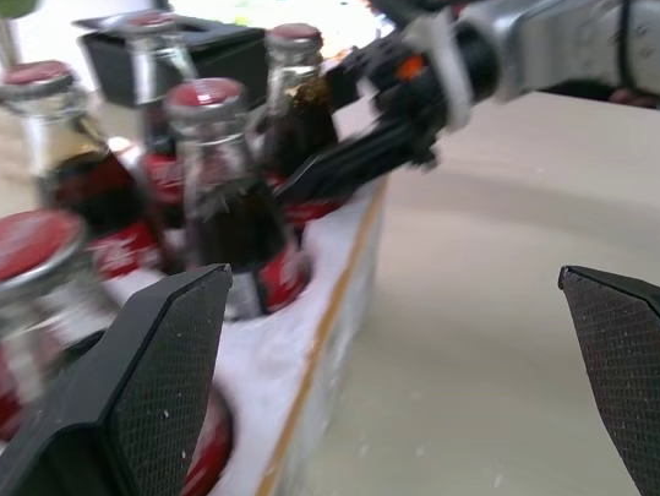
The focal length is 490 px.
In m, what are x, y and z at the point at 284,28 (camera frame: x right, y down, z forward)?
(-0.022, -0.107, 0.236)

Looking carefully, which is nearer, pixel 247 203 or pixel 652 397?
pixel 652 397

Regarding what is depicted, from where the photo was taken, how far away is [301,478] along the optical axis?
0.240 m

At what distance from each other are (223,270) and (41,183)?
0.528ft

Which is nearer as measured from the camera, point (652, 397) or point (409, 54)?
point (652, 397)

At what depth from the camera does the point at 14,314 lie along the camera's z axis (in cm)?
11.9

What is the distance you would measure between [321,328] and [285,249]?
0.131 ft

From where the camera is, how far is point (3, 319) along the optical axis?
0.119 metres

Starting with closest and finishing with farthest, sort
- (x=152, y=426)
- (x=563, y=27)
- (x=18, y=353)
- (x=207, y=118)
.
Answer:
(x=152, y=426) → (x=18, y=353) → (x=207, y=118) → (x=563, y=27)

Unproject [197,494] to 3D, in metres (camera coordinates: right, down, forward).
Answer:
(-0.041, 0.077, 0.153)

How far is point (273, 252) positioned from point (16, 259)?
0.354 feet

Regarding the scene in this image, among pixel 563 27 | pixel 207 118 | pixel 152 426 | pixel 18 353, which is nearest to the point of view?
pixel 152 426

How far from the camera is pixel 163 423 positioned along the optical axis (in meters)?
0.070

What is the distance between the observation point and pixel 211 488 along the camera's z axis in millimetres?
156

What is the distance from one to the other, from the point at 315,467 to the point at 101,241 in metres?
0.152

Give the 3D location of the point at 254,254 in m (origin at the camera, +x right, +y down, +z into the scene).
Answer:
(-0.032, 0.003, 0.208)

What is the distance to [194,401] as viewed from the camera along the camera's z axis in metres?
0.081

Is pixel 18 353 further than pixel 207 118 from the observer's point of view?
No

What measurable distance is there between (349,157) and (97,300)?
5.82 inches

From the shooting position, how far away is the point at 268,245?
0.210 meters

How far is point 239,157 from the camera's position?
0.630 ft

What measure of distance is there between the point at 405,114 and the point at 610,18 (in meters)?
0.109

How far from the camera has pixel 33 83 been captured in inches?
7.61
